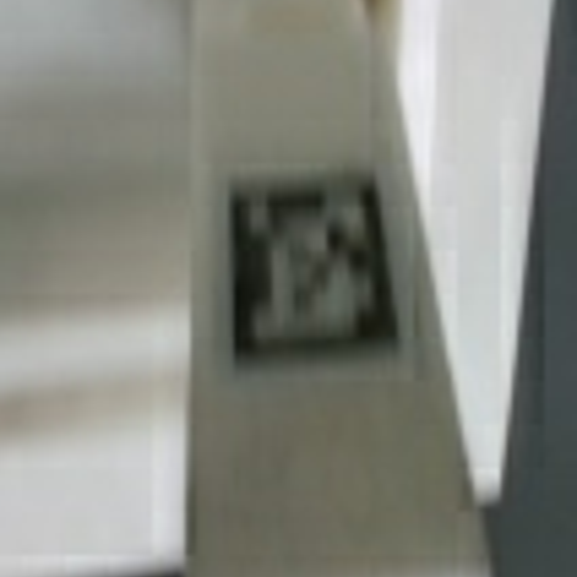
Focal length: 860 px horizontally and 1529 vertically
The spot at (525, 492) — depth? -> About 8.7 inches
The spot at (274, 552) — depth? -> About 3.6 inches
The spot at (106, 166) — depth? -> About 6.9 inches
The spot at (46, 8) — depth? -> About 6.5 inches
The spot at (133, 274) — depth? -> About 6.7 inches
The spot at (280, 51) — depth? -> About 5.3 inches
